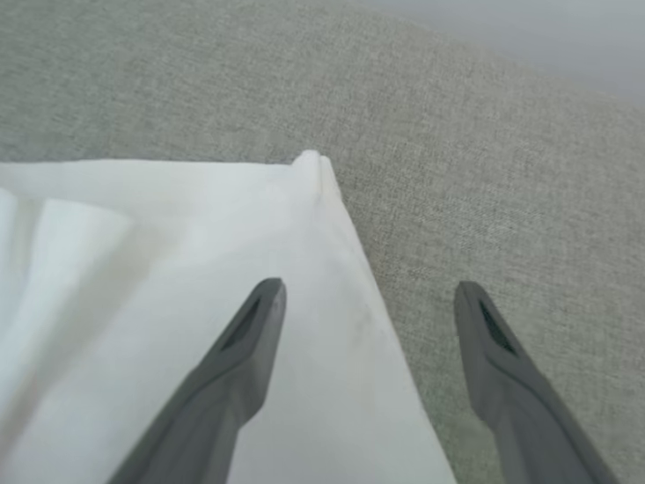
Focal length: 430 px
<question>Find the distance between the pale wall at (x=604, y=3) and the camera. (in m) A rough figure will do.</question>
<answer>0.29</answer>
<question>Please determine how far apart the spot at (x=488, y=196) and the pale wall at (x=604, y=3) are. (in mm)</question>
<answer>248</answer>
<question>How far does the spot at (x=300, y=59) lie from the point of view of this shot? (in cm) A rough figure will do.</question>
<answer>18</answer>
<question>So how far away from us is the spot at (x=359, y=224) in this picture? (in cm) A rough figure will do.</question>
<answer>15</answer>
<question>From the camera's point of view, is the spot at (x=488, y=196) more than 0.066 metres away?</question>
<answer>yep</answer>
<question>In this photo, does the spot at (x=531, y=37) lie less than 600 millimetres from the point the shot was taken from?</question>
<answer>yep</answer>
